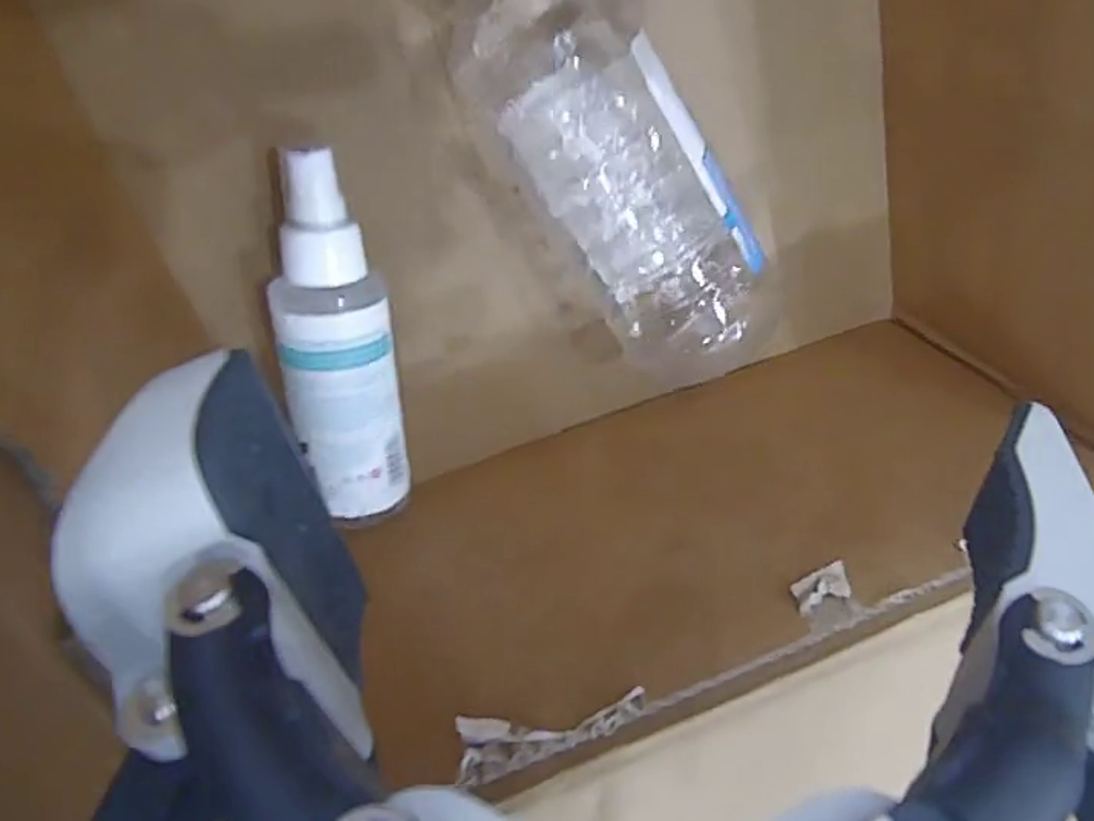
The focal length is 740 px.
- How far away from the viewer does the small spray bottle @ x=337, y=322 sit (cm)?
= 25
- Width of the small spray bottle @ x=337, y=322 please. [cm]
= 4
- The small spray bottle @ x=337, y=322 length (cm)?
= 14
